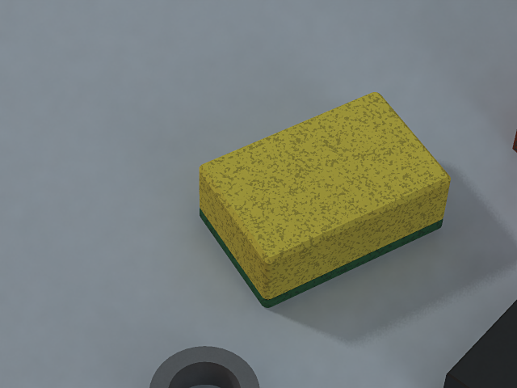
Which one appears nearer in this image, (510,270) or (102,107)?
(510,270)

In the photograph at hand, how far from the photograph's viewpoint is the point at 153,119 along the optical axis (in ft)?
2.540

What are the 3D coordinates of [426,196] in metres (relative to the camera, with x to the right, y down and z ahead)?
(0.079, 0.001, 0.703)

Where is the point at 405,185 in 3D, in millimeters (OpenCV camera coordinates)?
(69, -4, 700)

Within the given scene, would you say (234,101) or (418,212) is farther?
(234,101)

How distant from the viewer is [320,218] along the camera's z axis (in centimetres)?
68.7

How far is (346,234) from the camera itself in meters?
0.689

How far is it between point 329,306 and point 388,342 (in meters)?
0.033

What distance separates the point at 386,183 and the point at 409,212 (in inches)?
0.70

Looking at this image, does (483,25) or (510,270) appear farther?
(483,25)

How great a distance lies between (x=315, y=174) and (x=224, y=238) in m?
0.053

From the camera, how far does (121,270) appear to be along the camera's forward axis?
2.339ft

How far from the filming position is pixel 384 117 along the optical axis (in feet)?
2.385

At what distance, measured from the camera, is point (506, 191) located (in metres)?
0.749

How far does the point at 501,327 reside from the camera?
2.165 feet

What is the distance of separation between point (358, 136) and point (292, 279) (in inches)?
3.13

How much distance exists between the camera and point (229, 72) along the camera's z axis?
0.797 meters
